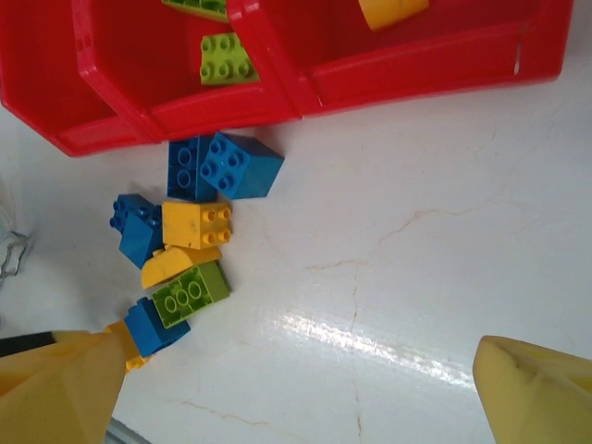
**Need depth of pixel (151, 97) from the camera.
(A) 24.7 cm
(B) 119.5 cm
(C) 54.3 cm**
A

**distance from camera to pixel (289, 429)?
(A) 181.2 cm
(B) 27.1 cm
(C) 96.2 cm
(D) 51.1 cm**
B

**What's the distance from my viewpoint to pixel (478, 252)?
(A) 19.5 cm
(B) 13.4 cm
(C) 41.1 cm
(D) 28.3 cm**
A

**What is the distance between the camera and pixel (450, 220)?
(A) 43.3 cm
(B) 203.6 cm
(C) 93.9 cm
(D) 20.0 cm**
D

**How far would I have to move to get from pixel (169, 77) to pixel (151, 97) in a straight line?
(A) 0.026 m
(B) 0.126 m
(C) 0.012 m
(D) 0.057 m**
A

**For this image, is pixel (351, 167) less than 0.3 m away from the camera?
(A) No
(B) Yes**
B

